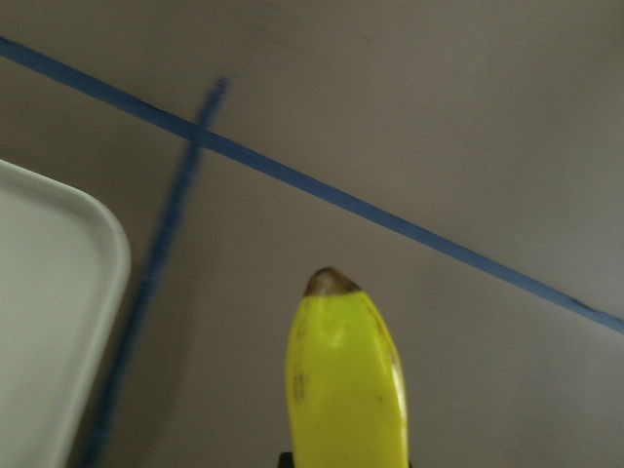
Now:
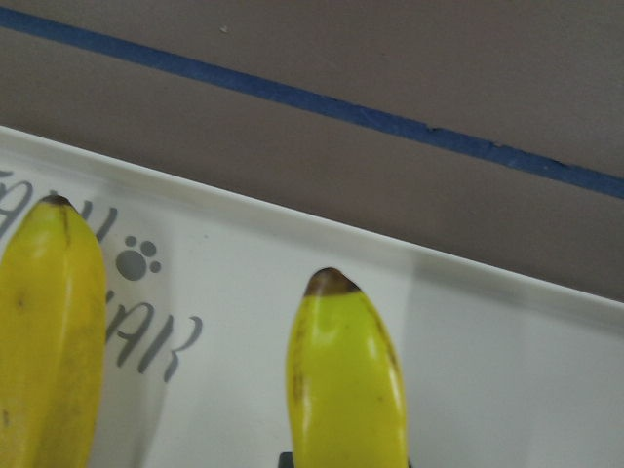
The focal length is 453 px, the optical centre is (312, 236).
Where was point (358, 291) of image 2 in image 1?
moved
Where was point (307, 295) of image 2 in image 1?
moved
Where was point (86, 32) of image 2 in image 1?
out of view
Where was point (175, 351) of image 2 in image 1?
out of view
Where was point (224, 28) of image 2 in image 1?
out of view
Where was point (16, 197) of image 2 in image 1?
out of view
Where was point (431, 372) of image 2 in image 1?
out of view
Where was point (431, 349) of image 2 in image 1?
out of view
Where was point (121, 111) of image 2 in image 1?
out of view
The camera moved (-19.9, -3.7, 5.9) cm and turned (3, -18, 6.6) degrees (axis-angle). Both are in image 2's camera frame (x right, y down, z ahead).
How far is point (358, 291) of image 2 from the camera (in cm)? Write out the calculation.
In image 1: it moved, so can't triangulate
Estimated depth: about 13.4 cm
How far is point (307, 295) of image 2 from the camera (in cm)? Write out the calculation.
In image 1: it moved, so can't triangulate
Estimated depth: about 13.8 cm
